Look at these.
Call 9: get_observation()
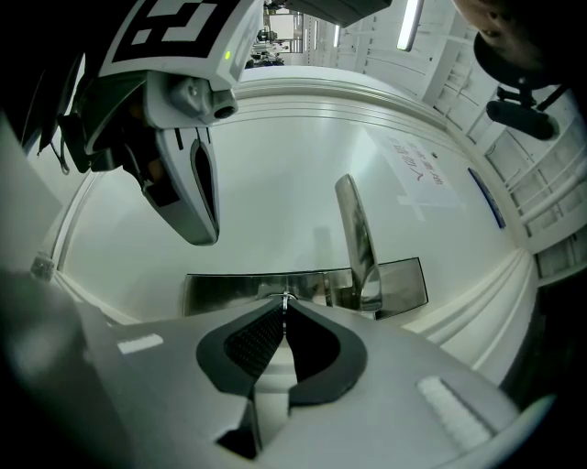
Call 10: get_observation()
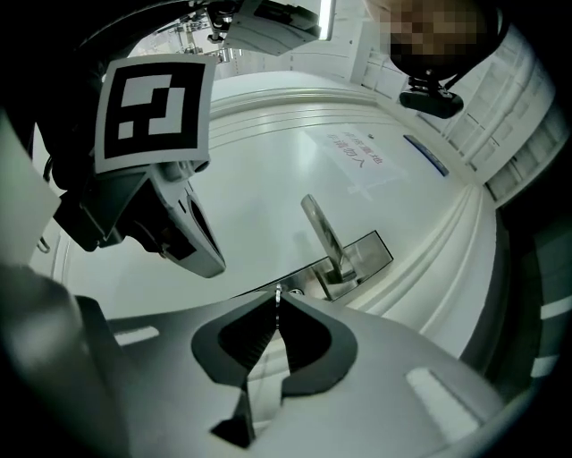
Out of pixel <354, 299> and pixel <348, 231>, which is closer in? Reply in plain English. Should be pixel <354, 299>.
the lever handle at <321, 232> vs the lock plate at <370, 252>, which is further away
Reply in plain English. My answer is the lock plate.
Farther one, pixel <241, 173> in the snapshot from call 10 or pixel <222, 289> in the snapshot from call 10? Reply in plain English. Farther: pixel <241, 173> in the snapshot from call 10
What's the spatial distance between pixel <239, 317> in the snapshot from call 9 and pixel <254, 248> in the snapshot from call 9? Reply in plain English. Close to 0.107 metres.
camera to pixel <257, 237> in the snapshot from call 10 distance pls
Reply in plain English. 0.240 metres from the camera.
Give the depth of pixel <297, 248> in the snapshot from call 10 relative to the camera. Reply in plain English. Estimated at 0.231 metres.
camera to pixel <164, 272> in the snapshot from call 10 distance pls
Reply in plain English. Looks like 0.204 metres.
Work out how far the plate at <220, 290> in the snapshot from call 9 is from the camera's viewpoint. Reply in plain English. About 0.148 metres.
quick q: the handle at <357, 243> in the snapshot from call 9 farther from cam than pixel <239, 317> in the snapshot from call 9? Yes.
